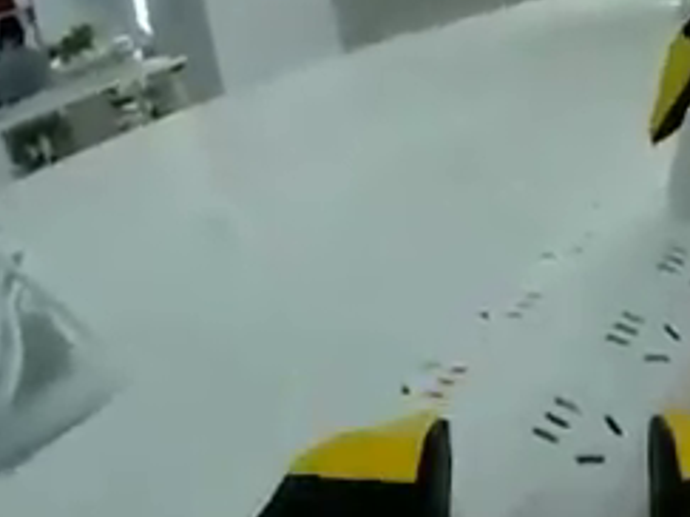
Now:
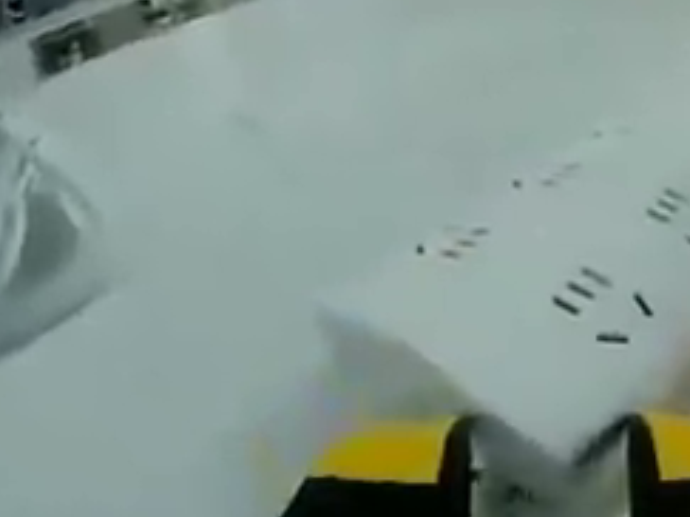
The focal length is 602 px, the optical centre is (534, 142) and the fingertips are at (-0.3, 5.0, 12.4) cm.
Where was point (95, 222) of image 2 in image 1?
[88, 340]
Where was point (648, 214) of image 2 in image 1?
[608, 338]
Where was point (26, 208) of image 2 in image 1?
[21, 329]
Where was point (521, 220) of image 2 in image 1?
[493, 353]
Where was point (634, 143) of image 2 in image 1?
[589, 263]
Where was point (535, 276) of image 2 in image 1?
[514, 408]
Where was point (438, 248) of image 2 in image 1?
[422, 388]
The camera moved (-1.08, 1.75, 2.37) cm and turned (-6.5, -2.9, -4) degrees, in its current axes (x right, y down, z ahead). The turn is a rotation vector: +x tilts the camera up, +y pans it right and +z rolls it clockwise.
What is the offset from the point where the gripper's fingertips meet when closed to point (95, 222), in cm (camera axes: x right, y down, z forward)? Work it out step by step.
Match in image 1: (88, 340)
Lens distortion: too large to triangulate
Estimated depth ≈ 25.4 cm
Right of the camera ≈ -23.3 cm
Down from the camera ≈ 4.2 cm
Offset = (right, down, depth) - fingertips = (-23.3, 4.2, 25.4) - (-0.3, 5.0, 12.4) = (-23.0, -0.8, 13.0) cm
If I closed now, would that point be between the fingertips? no
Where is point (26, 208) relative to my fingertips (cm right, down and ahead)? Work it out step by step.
Match in image 1: (21, 329)
Lens distortion: too large to triangulate
Estimated depth ≈ 20.4 cm
Right of the camera ≈ -23.6 cm
Down from the camera ≈ 3.1 cm
Offset = (right, down, depth) - fingertips = (-23.6, 3.1, 20.4) - (-0.3, 5.0, 12.4) = (-23.3, -1.9, 8.0) cm
If I closed now, would that point be between the fingertips? no
